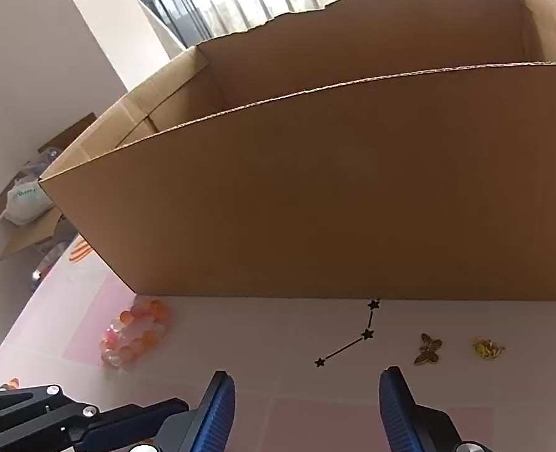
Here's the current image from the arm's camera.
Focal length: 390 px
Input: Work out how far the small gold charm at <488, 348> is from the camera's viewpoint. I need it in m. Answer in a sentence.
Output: In this image, the depth of the small gold charm at <488, 348> is roughly 0.139 m.
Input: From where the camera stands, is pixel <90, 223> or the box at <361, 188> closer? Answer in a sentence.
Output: Checking pixel <90, 223> against the box at <361, 188>, the one with less depth is the box at <361, 188>.
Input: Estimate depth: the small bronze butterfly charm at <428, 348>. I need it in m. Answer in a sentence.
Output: The range from the camera to the small bronze butterfly charm at <428, 348> is 0.151 m.
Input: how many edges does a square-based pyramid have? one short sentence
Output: A square-based pyramid has eight edges.
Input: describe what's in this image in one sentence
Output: A gripper's dark fingers reach over a pink and white surface holding a ring of beads and small metallic trinkets, with an open cardboard box behind them.
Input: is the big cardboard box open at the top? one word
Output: Yes
